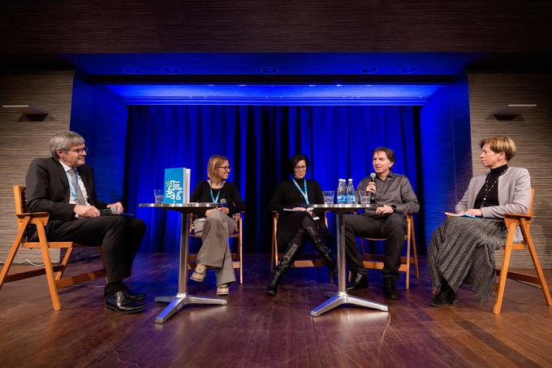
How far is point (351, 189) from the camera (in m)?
2.322
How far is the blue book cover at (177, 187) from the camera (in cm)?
199.8
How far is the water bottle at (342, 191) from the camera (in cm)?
231.6
